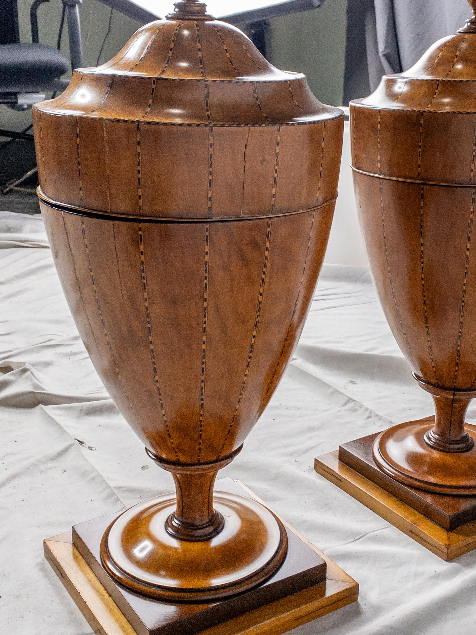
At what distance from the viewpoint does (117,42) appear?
3645mm

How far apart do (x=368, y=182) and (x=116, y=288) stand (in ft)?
1.10

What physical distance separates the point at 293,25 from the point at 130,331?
3.08 m

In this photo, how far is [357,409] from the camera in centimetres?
122

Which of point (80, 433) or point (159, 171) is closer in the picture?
point (159, 171)

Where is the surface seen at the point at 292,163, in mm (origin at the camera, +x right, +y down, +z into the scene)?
(40, -115, 586)

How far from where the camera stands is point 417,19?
2578 millimetres

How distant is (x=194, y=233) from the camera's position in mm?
577

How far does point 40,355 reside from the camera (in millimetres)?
1410

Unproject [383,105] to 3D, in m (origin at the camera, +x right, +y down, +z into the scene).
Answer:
(0.15, -0.22, 0.79)

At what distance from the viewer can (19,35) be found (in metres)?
2.91

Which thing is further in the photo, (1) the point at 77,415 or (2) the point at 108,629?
(1) the point at 77,415

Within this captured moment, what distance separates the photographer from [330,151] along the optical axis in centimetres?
63

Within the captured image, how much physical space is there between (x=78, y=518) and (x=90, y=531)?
5.1 inches

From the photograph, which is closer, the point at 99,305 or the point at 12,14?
the point at 99,305

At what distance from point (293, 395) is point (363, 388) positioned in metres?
0.12

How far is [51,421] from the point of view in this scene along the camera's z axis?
119cm

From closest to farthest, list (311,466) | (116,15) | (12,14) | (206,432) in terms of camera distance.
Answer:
1. (206,432)
2. (311,466)
3. (12,14)
4. (116,15)

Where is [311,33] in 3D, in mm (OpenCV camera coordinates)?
(311, -1216, 3329)

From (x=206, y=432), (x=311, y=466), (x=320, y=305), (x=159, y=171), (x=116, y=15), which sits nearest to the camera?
(x=159, y=171)

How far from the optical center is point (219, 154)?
0.55 m

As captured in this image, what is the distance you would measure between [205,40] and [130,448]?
642mm

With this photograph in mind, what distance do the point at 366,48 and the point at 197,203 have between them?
261 cm
